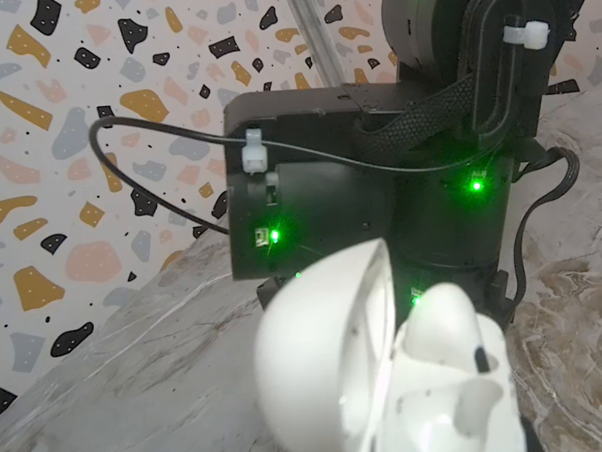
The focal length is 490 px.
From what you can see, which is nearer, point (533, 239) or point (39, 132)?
point (533, 239)

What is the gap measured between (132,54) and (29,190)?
0.207 m

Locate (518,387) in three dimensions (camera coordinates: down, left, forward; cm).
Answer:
(11.0, -15.6, 33.8)

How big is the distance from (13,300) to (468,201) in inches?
24.91

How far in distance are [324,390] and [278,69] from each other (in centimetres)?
89.4

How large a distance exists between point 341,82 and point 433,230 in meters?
0.821

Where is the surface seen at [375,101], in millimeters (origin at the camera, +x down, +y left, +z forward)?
(-46, -30, 194)

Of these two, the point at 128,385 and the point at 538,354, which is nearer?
the point at 538,354

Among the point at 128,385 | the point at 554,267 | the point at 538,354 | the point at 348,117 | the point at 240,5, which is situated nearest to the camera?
the point at 348,117

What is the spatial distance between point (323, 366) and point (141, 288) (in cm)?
71.6

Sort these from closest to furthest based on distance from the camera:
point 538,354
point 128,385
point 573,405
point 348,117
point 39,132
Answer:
point 348,117 → point 573,405 → point 538,354 → point 128,385 → point 39,132

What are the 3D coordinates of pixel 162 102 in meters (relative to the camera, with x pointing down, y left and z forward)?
(-0.171, 0.188, 0.790)

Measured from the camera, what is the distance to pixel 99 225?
748 mm

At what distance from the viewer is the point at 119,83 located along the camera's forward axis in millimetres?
750

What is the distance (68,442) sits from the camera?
0.562 meters

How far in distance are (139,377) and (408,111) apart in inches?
19.25

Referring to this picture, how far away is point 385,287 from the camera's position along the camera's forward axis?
3.68 inches

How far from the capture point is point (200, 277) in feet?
2.308

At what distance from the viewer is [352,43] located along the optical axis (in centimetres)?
92.8

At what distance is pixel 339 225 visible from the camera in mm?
195

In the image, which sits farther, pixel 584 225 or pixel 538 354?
pixel 584 225

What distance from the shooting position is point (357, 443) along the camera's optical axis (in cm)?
7.0

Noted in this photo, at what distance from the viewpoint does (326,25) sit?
37.01 inches
